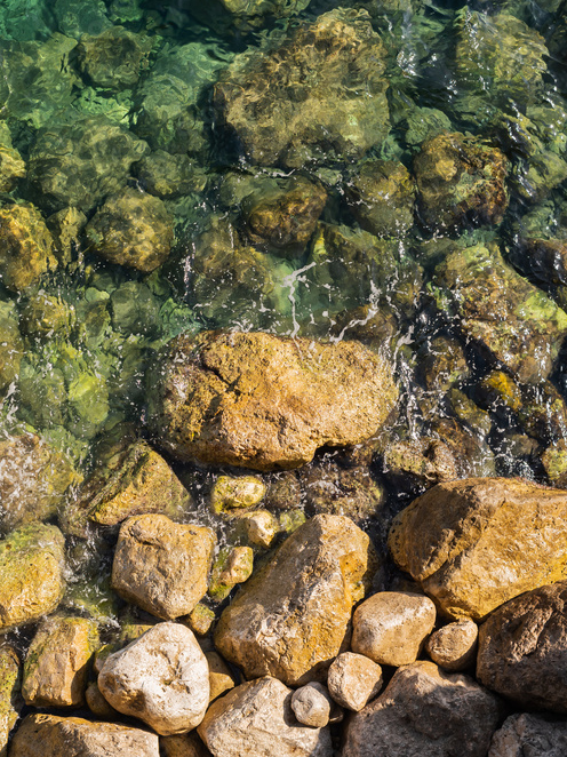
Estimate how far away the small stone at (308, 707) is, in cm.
467.6
